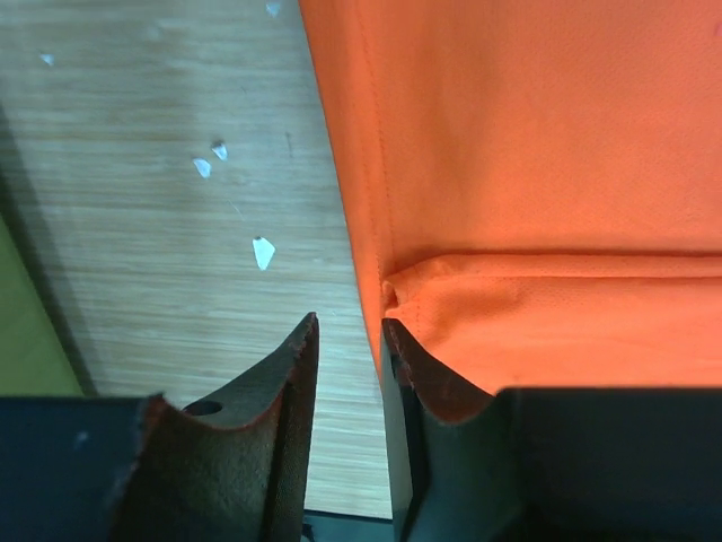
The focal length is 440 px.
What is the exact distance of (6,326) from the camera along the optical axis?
0.569 feet

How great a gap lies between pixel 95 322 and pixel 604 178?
239 millimetres

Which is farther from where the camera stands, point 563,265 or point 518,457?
point 563,265

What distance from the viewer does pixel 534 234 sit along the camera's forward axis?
6.19 inches

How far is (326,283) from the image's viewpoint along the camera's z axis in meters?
0.192

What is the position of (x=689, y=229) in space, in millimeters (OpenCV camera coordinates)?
(116, -15, 155)

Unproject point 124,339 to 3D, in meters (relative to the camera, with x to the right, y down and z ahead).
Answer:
(-0.125, 0.034, 0.231)

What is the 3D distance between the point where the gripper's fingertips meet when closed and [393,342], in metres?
0.032

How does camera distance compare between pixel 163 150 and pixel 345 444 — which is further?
pixel 345 444

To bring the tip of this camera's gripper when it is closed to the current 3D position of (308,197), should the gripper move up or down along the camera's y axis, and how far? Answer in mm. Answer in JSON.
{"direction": "up", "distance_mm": 47}

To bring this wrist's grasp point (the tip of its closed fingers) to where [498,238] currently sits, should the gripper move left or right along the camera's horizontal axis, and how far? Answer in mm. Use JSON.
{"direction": "right", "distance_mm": 52}

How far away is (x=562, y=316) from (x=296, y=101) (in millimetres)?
127

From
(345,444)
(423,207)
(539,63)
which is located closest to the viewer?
(539,63)

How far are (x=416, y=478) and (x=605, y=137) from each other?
125 mm

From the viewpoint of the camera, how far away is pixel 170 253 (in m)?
0.193

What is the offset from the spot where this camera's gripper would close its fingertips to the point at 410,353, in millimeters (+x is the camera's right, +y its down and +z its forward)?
(15, 1, -41)

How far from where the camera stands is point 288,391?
3.40 inches

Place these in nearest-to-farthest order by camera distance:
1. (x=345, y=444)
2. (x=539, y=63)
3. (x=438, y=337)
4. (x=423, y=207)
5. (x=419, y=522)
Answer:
(x=419, y=522) < (x=539, y=63) < (x=423, y=207) < (x=438, y=337) < (x=345, y=444)

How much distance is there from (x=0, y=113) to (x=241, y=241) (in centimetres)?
9.9

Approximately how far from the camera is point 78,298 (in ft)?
0.711

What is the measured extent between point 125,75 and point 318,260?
0.312ft

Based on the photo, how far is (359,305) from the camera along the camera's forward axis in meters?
0.197

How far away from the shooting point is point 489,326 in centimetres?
17.5

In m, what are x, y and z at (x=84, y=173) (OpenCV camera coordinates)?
(-0.110, -0.040, 0.174)

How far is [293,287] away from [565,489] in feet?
0.560

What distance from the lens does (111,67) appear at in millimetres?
148

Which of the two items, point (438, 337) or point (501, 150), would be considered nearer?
point (501, 150)
